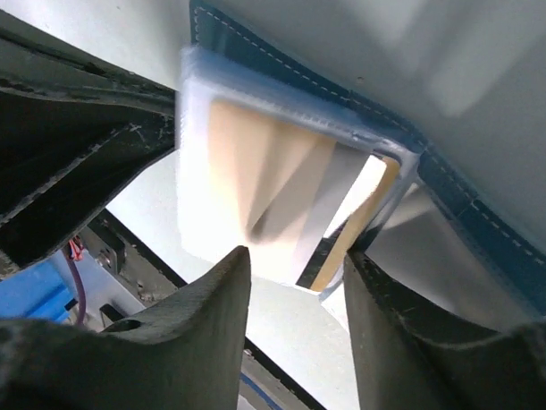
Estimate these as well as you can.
Input: Find the depth of point (234, 227).
Output: ~13.7 centimetres
Input: the depth at point (533, 321)?
Output: ~11.3 centimetres
Input: Between point (222, 19) and point (414, 14), what's closest to the camera?
Output: point (414, 14)
Input: between point (493, 365) and point (200, 21) which is further from camera
Output: point (200, 21)
Input: I'd like the distance from the camera to point (65, 69).
Output: ~10.3 centimetres
